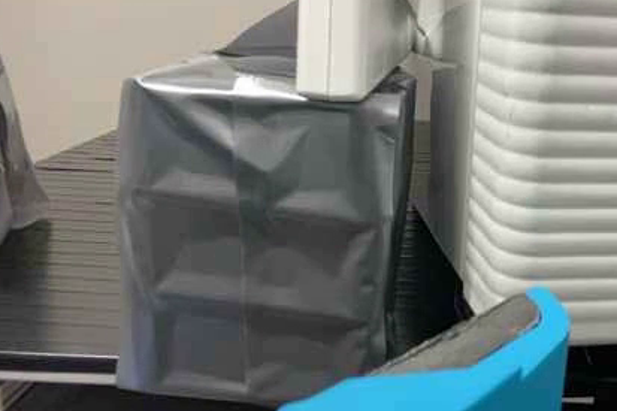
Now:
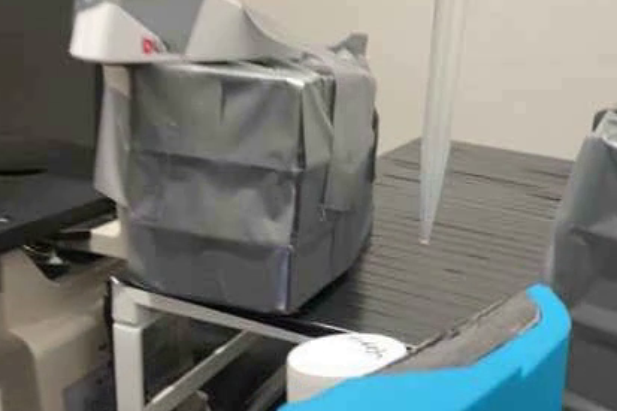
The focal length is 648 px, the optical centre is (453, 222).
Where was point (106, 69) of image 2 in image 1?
out of view
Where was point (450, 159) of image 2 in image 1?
hidden
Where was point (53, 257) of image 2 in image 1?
out of view
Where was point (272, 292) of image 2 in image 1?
out of view
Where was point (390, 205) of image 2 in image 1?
[77, 193]
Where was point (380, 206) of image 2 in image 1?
[62, 196]
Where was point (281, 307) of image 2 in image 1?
out of view
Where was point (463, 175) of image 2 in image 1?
hidden
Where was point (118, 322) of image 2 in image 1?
out of view
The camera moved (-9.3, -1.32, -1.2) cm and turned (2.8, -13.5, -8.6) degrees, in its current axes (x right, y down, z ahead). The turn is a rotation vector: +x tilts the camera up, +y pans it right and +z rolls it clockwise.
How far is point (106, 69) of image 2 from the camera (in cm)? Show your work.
In image 1: out of view, so can't triangulate
Depth by eye ~ 31.2 cm
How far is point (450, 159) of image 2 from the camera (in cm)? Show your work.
In image 1: hidden, so can't triangulate
Depth by eye ~ 69.3 cm
